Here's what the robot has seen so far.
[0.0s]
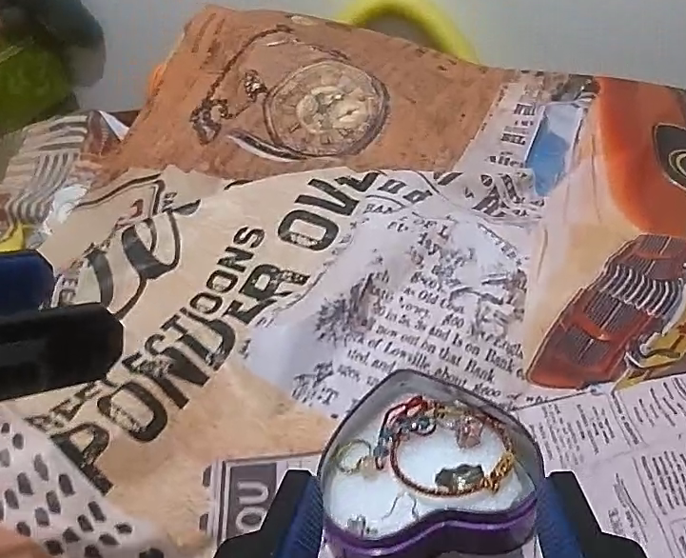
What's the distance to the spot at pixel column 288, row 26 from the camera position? 67.9 cm
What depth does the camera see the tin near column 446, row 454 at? 25.6 cm
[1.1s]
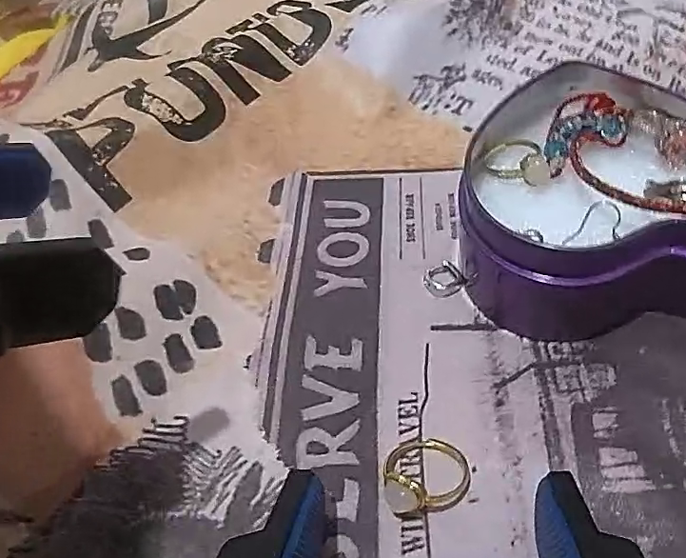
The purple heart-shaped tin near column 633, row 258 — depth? 13.2 cm
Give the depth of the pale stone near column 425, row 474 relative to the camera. 12.6 cm
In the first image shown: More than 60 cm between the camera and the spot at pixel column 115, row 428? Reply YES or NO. NO
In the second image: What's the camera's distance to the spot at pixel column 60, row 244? 9.4 cm
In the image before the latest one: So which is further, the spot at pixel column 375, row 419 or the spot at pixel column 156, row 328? the spot at pixel column 156, row 328
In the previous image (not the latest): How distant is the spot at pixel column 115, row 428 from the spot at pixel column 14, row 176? 94.2 cm
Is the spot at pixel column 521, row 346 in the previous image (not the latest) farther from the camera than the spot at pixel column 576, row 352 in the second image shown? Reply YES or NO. YES
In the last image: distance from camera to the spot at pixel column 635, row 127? 17.2 cm
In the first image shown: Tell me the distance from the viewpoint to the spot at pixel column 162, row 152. 60.4 cm
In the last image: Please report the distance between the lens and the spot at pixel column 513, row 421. 13.2 cm
